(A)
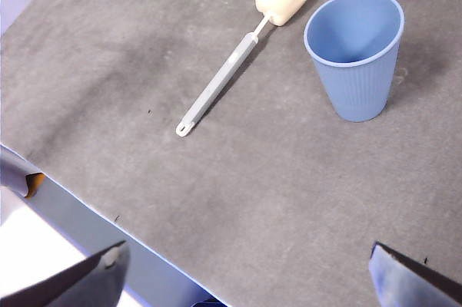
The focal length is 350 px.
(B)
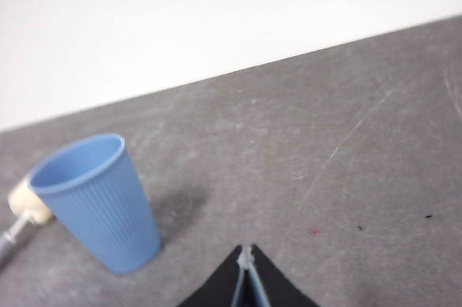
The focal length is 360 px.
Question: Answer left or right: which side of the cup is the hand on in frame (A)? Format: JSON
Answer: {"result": "left"}

